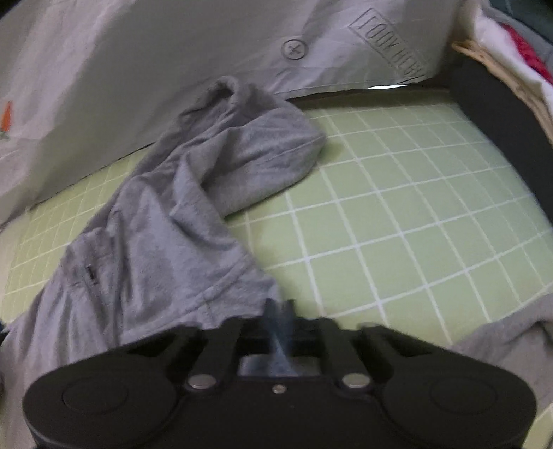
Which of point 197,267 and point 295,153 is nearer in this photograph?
point 197,267

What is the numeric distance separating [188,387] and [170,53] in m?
0.359

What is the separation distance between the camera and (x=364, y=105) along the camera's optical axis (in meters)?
0.271

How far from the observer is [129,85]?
0.280m

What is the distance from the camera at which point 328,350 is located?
0.068 metres

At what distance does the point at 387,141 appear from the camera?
0.733ft

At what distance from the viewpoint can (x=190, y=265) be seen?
166 millimetres

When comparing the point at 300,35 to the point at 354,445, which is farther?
the point at 300,35

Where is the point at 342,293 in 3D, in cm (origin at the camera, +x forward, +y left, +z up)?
(14.6, -3.8, -4.0)

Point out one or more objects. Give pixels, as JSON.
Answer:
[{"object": "grey zip hoodie", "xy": [163, 222]}]

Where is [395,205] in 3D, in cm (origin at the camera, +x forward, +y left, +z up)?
(17.7, -8.6, 1.4)

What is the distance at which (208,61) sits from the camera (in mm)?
291

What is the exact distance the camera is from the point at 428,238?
0.511 ft

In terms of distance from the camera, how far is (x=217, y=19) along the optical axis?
9.73 inches

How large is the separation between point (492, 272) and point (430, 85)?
11.39 inches

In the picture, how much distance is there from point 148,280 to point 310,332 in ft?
0.413

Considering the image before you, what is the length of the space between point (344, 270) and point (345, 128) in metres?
0.156

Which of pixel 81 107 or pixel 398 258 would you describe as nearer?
pixel 398 258
